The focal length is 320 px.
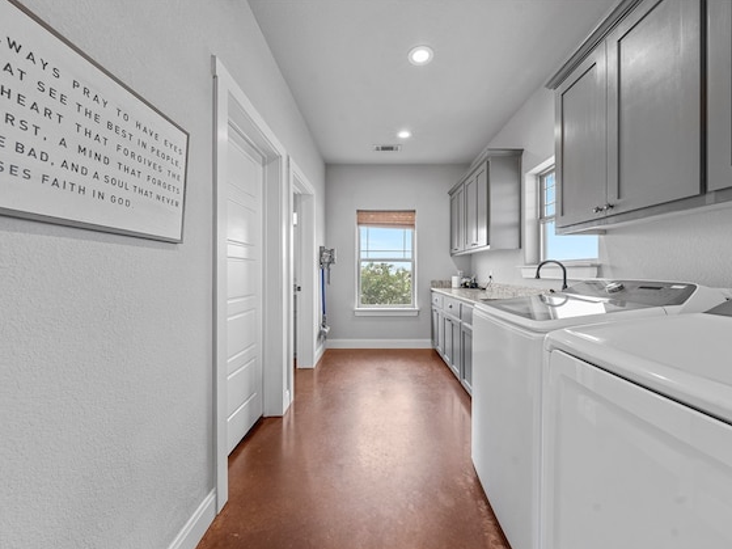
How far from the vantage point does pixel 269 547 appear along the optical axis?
133 centimetres

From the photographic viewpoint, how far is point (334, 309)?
4.69 meters

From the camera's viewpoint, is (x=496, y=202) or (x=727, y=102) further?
(x=496, y=202)

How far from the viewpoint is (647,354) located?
663mm

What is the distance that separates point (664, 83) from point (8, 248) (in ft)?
6.67

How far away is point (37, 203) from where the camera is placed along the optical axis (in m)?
0.71

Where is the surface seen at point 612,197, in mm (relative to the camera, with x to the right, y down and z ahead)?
(1134, -355, 1425)

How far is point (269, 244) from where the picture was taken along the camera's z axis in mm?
2453

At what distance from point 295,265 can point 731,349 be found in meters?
3.52

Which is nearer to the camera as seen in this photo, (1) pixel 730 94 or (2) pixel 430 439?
(1) pixel 730 94

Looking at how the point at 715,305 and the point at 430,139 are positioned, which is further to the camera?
the point at 430,139

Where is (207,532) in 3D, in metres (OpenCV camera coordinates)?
(-0.68, 1.12, 1.41)

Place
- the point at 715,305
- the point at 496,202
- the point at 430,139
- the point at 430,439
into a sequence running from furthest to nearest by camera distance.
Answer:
the point at 430,139
the point at 496,202
the point at 430,439
the point at 715,305

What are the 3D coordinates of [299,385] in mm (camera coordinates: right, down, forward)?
(-656, 1109, 3200)

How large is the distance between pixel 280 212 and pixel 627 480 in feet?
7.71

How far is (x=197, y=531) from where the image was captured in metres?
1.34

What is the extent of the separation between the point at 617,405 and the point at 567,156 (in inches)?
62.1

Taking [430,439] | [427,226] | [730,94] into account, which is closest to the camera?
[730,94]

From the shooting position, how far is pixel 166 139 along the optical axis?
3.66 feet

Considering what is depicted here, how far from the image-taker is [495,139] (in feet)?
11.9

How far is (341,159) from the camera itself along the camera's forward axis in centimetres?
445

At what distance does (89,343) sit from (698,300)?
1.96 meters

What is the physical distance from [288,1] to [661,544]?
259 centimetres
